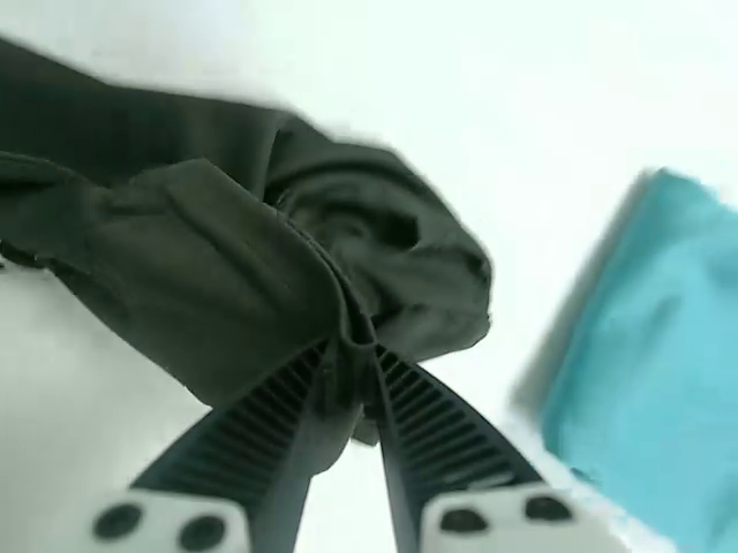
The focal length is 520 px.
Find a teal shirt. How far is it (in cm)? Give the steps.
Location: (652, 369)
Endpoints: (640, 199), (640, 517)
Apparent size = 517 − 199 = 318 px
True size ≈ 14.0 cm
Distance from the camera = focal length × true size ÷ apparent size = 520 × 14.0 ÷ 318 = 22.9 cm
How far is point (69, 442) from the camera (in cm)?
22.5
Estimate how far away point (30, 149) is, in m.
0.20
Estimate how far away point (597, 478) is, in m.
0.21
